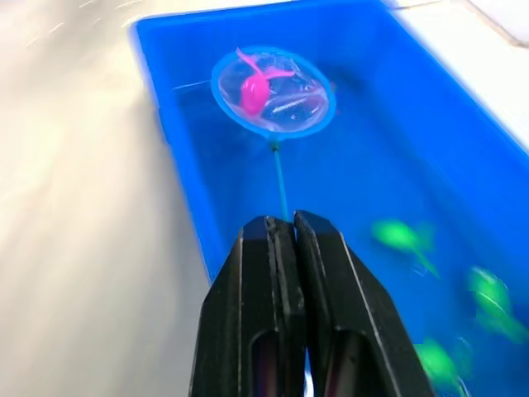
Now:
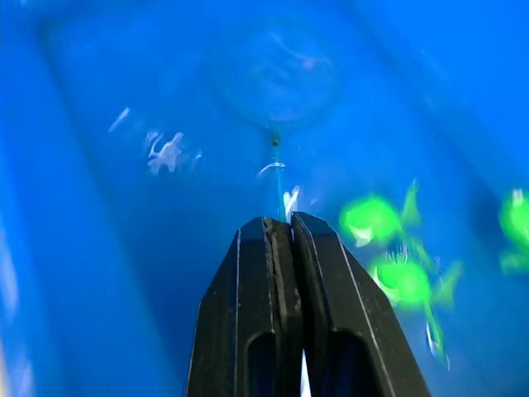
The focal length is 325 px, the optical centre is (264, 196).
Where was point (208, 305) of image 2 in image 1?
on the gripper
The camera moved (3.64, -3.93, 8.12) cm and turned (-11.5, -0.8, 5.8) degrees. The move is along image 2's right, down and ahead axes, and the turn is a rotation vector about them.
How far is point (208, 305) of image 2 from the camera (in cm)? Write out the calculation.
Same point in image 1: it moves with the camera, so can't triangulate
Depth by eye ≈ 6.2 cm
